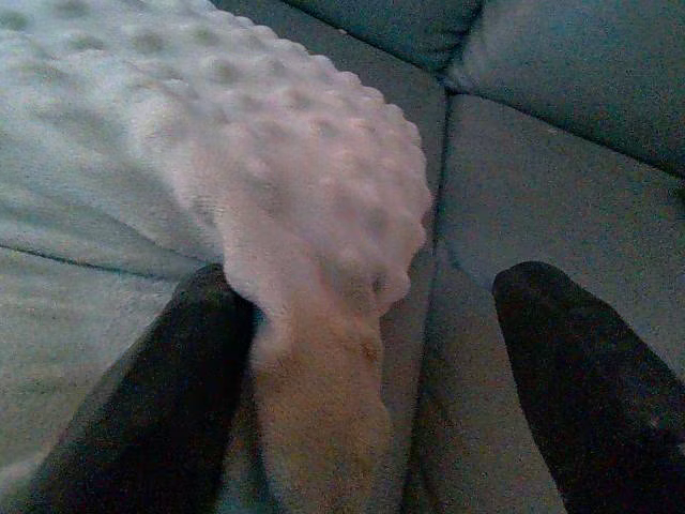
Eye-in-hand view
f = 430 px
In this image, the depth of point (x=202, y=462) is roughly 6.8 cm.
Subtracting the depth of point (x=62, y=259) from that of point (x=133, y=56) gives 4.1 cm.
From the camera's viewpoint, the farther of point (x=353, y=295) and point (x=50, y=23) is point (x=50, y=23).
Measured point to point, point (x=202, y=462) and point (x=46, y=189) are 6.3 cm apart.
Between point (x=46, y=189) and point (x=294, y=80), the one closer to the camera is point (x=46, y=189).
